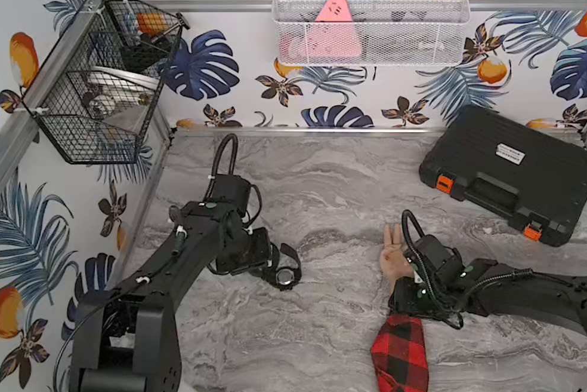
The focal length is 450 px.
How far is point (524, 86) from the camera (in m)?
1.166
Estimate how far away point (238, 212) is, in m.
0.751
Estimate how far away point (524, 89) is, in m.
1.181
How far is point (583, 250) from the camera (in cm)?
101.0
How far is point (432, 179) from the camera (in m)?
1.076
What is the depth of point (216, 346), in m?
0.873
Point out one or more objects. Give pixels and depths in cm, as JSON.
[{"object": "black plastic tool case", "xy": [533, 177], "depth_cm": 108.8}, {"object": "black wire basket", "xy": [92, 99], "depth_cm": 85.3}, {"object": "pink triangle item", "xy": [334, 28], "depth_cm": 93.8}]
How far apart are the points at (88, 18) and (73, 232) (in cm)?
42.4
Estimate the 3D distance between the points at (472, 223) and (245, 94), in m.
0.678
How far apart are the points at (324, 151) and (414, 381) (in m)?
0.626
